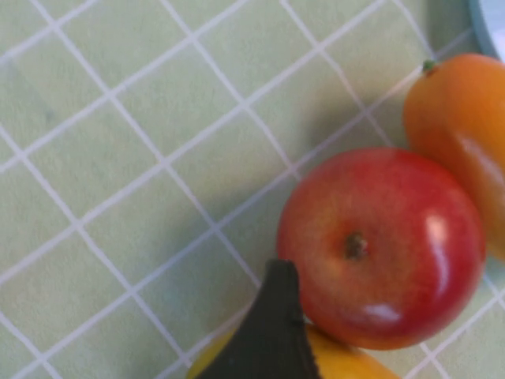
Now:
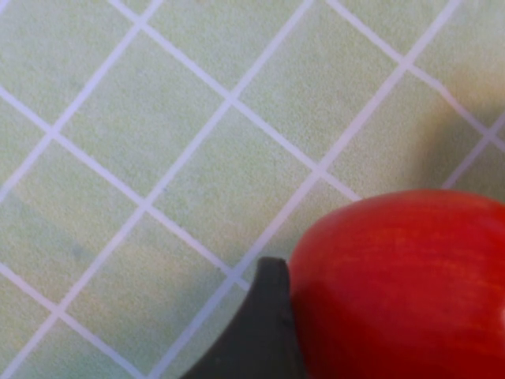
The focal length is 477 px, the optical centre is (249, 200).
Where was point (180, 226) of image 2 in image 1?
[132, 117]
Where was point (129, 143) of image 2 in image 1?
[110, 48]
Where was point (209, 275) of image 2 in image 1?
[145, 158]
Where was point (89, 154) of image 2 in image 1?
[78, 47]
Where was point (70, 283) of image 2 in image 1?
[36, 138]
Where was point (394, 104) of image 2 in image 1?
[305, 73]
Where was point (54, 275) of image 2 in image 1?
[26, 129]
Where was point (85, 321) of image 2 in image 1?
[40, 169]
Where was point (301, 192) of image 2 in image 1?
[228, 116]
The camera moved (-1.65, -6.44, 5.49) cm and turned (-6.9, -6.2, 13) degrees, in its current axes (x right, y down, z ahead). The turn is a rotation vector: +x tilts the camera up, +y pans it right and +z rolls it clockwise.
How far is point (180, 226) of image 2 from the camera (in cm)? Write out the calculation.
In image 1: (132, 117)
Lens distortion: small
With the camera's turn undone = (132, 117) rotated by (6.9, 6.2, -13) degrees = (161, 82)
Disparity in y = 82 - 226 = -144 px
Pixels from centre = 82 - 200 = -118 px
Depth = (focal length · move down - pixels from centre · move ahead) / disparity = (477 · (-6.44) - (-118) · 5.49) / (-144) = (-3071.88 - (-647.82)) / (-144) = -2424.06 / (-144) = 16.8 cm
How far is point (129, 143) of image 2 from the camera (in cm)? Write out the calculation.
In image 1: (110, 48)
Lens distortion: small
With the camera's turn undone = (110, 48) rotated by (6.9, 6.2, -13) degrees = (122, 19)
Disparity in y = 19 - 143 = -124 px
Pixels from centre = 19 - 200 = -181 px
Depth = (focal length · move down - pixels from centre · move ahead) / disparity = (477 · (-6.44) - (-181) · 5.49) / (-124) = (-3071.88 - (-993.69)) / (-124) = -2078.19 / (-124) = 16.8 cm
